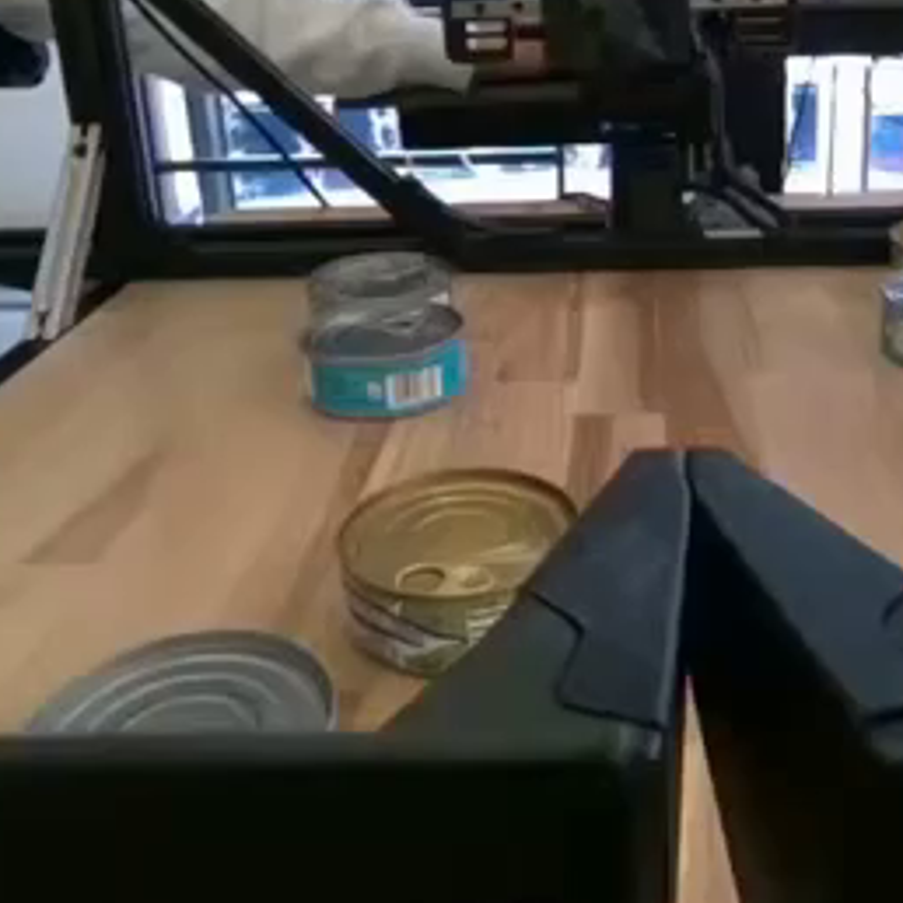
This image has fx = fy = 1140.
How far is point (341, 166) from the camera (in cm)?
74.8
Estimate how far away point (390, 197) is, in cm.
75.7
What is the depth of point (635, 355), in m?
0.616
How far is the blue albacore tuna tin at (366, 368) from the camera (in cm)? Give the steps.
True size ≈ 7.6 cm
Edges: (313, 376), (465, 354)
Size in pixels = sqrt((465 - 313)^2 + (376 - 354)^2) = 154 px
Distance = focal length * true size / size in pixels = 1140 * 7.6 / 154 = 56.3 cm
